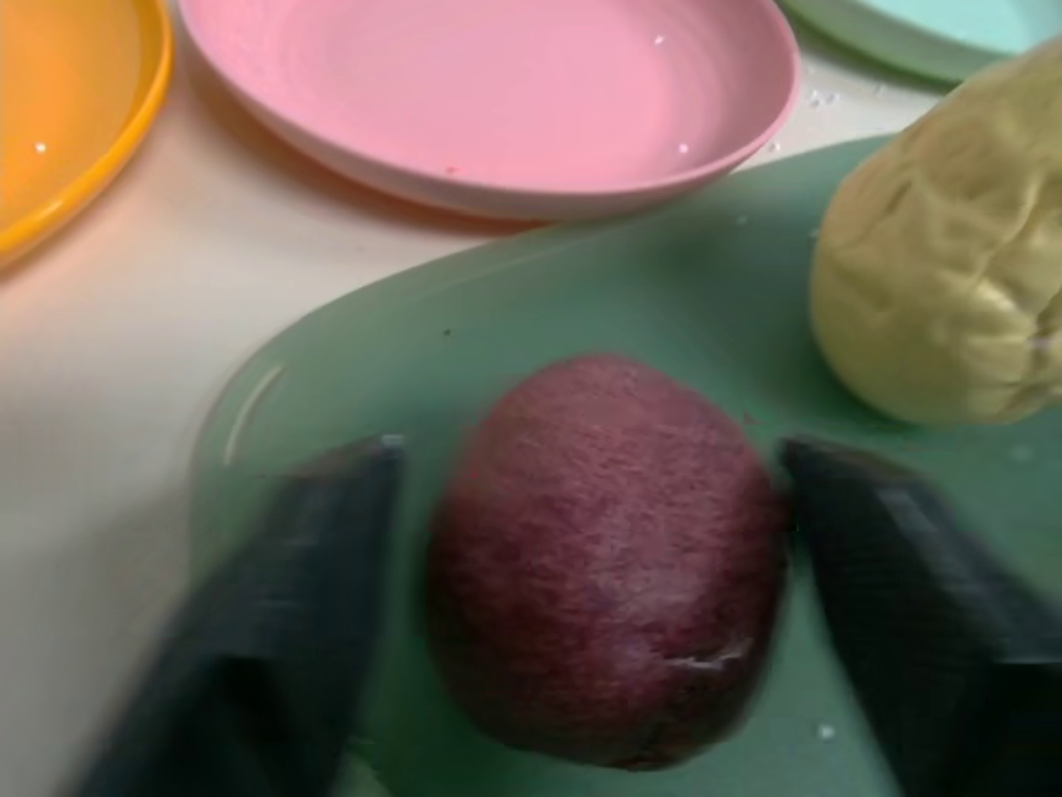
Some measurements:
The breadth of the maroon ball at (608, 557) is about 5 centimetres.
The distance from the camera to the maroon ball at (608, 557) is 8 centimetres.
